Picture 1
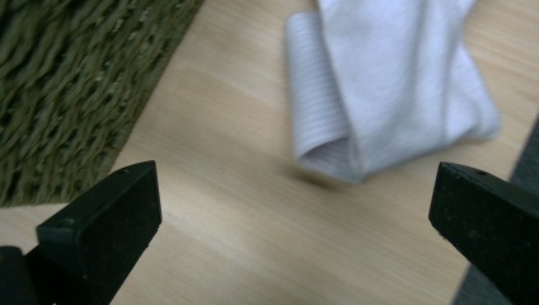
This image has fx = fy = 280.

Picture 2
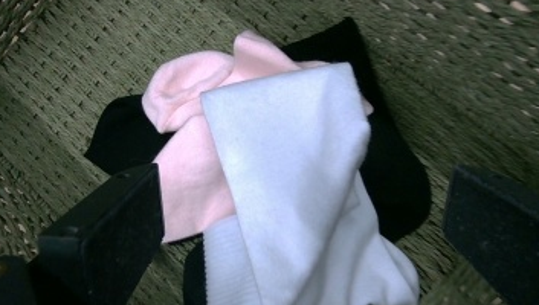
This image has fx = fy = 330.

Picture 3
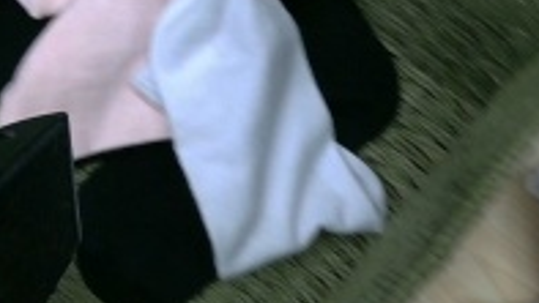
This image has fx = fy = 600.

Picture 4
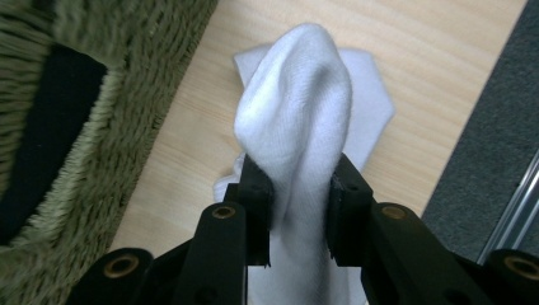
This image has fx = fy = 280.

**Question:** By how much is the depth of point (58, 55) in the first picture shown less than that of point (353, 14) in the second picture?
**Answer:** 12 cm

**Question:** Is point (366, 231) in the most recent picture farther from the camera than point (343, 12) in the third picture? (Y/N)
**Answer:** N

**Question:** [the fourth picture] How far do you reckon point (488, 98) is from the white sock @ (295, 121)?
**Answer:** about 94 cm

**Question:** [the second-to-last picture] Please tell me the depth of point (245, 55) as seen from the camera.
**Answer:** about 26 cm

